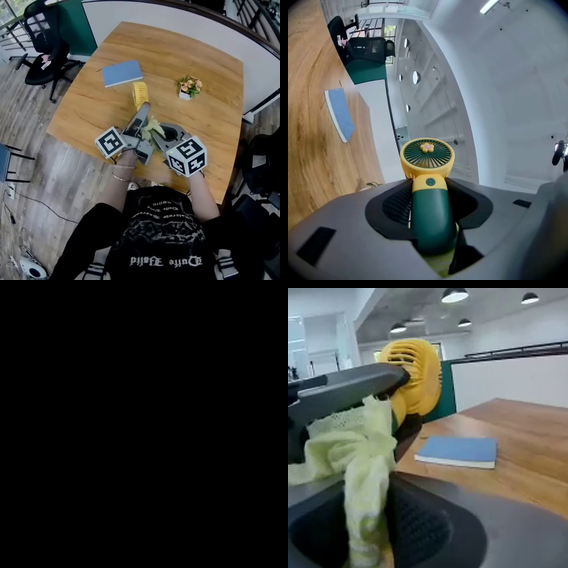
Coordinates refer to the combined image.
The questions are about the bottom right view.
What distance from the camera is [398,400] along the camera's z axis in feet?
0.416

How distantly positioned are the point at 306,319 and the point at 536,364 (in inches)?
166.48

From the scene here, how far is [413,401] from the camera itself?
135 millimetres

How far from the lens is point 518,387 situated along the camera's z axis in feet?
3.030

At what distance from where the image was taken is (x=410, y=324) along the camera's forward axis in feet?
16.672

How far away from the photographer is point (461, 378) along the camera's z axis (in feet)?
4.080

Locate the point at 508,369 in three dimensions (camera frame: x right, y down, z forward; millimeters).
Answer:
(430, -284, 928)

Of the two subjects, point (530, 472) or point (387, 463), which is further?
point (530, 472)

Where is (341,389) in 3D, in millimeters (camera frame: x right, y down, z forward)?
(-51, -22, 99)

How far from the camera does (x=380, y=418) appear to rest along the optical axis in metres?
0.103

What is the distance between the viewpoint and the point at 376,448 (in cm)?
9.9

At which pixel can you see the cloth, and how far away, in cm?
[359,468], 8.9 cm

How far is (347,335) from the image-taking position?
326.4cm

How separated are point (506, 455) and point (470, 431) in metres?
0.195

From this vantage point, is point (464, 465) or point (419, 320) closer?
point (464, 465)

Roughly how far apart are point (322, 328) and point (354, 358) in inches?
44.34

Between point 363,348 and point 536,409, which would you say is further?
point 363,348

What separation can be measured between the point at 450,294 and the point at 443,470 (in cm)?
357.7
